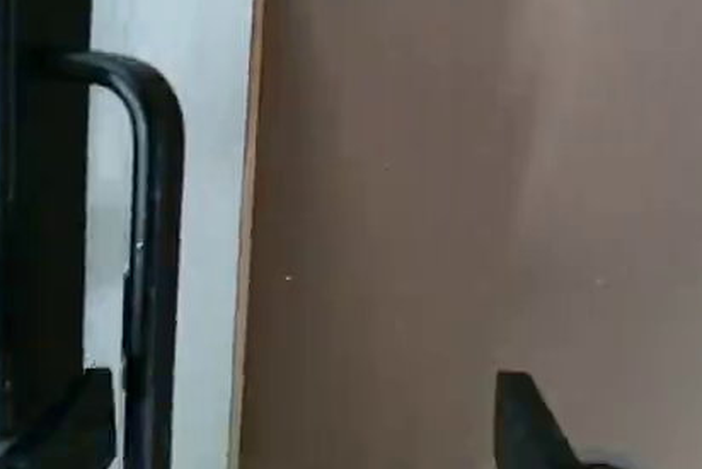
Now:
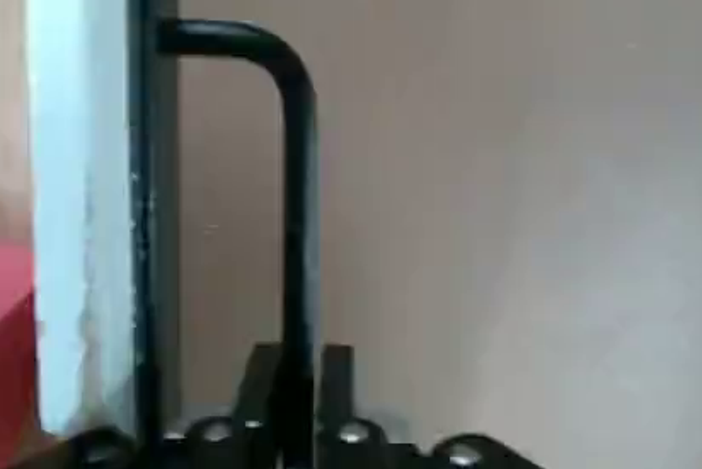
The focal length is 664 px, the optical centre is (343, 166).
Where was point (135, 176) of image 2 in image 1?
moved
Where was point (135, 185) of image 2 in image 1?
moved
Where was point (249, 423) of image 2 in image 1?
on the gripper
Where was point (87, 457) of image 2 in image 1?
on the gripper
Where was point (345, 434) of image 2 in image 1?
on the gripper
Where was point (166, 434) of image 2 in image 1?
on the gripper
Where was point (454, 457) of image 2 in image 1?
on the gripper
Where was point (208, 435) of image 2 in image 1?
on the gripper
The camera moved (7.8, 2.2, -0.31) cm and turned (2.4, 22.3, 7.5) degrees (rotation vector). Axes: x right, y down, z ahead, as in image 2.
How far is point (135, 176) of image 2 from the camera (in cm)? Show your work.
Same point in image 1: it moved, so can't triangulate
Depth ≈ 11.9 cm
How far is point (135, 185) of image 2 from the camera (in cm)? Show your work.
Same point in image 1: it moved, so can't triangulate
Depth ≈ 12.0 cm
